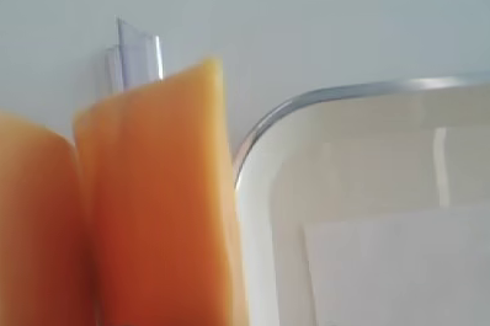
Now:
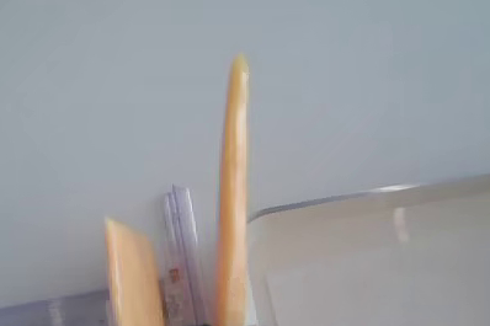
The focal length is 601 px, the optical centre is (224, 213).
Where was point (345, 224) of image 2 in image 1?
[478, 139]
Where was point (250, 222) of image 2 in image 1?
[282, 118]
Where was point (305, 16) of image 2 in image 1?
out of view
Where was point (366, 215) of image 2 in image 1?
out of view
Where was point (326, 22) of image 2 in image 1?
out of view
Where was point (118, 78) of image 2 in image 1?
out of view
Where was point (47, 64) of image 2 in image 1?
out of view
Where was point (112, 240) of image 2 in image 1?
out of view
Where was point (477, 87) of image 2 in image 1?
out of view
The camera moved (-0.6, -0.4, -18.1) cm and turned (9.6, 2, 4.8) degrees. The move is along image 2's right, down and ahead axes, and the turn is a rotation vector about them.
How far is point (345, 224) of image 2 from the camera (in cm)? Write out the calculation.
Same point in image 1: (478, 139)
Lens distortion: small
Without the rotation = (478, 139) rotated by (-9.6, -2, -4.8) degrees = (449, 221)
Shift in x = 449 - 345 = 104 px
Pixels from centre = 449 - 224 = 225 px
Depth = (focal length * move right - pixels from centre * move ahead) / shift = (601 * (-0.6) - 225 * (-18.1)) / 104 = (-360.6 - (-4072.5)) / 104 = 3711.9 / 104 = 35.7 cm
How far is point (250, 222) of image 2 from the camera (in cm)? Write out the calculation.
Same point in image 1: (282, 118)
Lens distortion: small
Without the rotation = (282, 118) rotated by (-9.6, -2, -4.8) degrees = (256, 216)
Shift in x = 256 - 250 = 6 px, too small to triangulate
Depth by eye ≈ 35.9 cm
